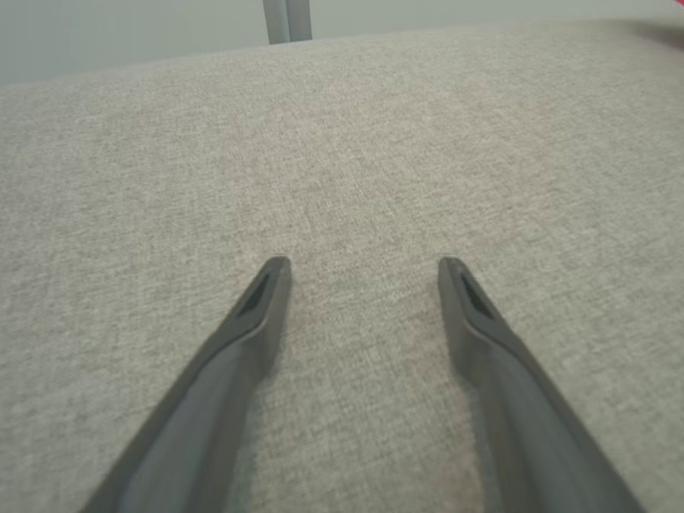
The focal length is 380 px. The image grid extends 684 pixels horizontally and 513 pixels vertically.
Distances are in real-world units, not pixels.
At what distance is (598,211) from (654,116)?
86 millimetres

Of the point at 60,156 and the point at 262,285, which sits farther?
the point at 60,156

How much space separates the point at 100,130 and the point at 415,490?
18.4 centimetres

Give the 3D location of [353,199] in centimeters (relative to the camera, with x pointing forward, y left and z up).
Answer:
(12.7, -0.4, 1.9)

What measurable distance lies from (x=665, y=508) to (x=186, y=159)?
0.560ft

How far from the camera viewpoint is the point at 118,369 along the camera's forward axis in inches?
3.53

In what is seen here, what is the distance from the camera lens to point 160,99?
0.187m

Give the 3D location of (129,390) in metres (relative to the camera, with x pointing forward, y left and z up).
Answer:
(0.086, 0.049, -0.031)

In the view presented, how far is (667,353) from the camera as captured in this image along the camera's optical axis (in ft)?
0.289

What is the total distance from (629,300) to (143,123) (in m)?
0.196

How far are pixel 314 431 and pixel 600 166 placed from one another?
0.137m

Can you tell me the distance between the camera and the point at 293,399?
0.084 metres

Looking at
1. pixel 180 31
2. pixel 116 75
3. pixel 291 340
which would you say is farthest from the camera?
pixel 180 31

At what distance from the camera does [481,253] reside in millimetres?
109

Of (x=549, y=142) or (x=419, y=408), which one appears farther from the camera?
(x=549, y=142)

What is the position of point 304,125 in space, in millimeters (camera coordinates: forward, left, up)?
(162, 16, 57)

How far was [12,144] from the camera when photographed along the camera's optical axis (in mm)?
162

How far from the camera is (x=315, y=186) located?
13.2 centimetres

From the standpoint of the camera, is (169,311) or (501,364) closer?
(501,364)

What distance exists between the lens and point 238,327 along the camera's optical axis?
79 mm

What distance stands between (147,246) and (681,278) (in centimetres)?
15.8

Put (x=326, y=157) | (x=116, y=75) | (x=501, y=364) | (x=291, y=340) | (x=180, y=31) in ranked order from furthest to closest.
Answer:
(x=180, y=31) > (x=116, y=75) > (x=326, y=157) > (x=291, y=340) > (x=501, y=364)

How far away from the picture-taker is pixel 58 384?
3.45 inches
